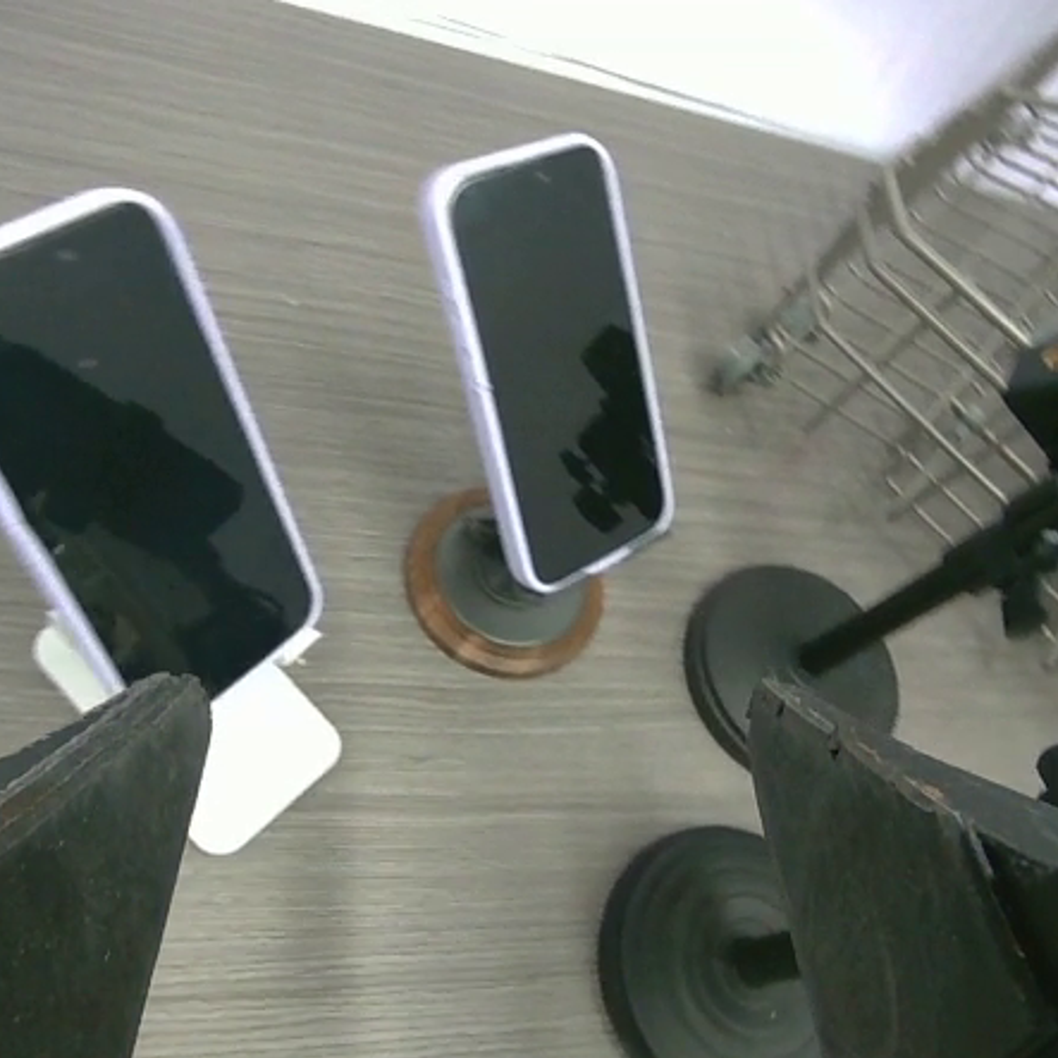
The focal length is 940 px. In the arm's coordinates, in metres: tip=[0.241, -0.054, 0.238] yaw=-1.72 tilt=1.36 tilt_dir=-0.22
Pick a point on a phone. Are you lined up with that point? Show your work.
Phone: at (529, 244)
Where the gripper would land if lowered straight down: (293, 901)
Offset right in the image: about 0.041 m
Offset up in the image: about 0.187 m
Image right, in the arm's axes = (cos(yaw), sin(yaw)) = (cos(-1.72), sin(-1.72)) = (-0.149, -0.989)
Image up, in the arm's axes = (-sin(yaw), cos(yaw)) = (0.989, -0.149)
Move = offset right * image right + offset up * image up = 0.041 * (-0.149, -0.989) + 0.187 * (0.989, -0.149) = (0.179, -0.068) m
New position = tip + move = (0.241, -0.054) + (0.179, -0.068) = (0.420, -0.122) m
Length of the move = sqrt(0.179^2 + (-0.068)^2) = 0.191 m
Lined up (within 0.02 m)? 0.191 >= 0.02, so no
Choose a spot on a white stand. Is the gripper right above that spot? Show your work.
White stand: at (273, 746)
Where the gripper would land if lowered straight down: (293, 901)
Offset right in the image: about -0.013 m
Offset up in the image: about 0.056 m
Image right, in the arm's axes = (cos(yaw), sin(yaw)) = (cos(-1.72), sin(-1.72)) = (-0.149, -0.989)
Image up, in the arm's axes = (-sin(yaw), cos(yaw)) = (0.989, -0.149)
Move = offset right * image right + offset up * image up = -0.013 * (-0.149, -0.989) + 0.056 * (0.989, -0.149) = (0.057, 0.005) m
New position = tip + move = (0.241, -0.054) + (0.057, 0.005) = (0.298, -0.049) m
Length of the move = sqrt(0.057^2 + 0.005^2) = 0.057 m
Lined up (within 0.02 m)? 0.057 >= 0.02, so no
